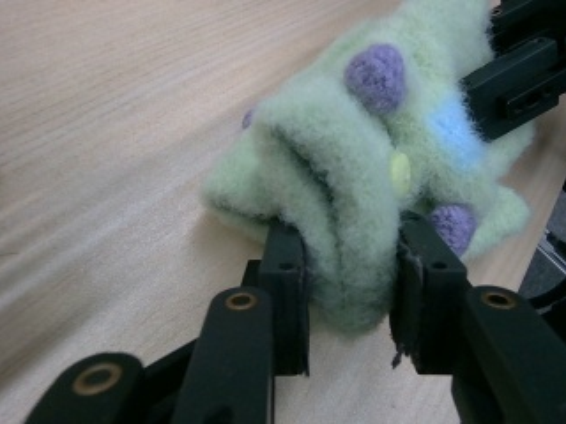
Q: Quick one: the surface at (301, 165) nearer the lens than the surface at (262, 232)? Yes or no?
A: Yes
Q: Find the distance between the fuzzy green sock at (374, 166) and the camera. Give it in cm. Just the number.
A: 7.9
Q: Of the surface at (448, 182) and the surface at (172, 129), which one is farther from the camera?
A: surface at (172, 129)
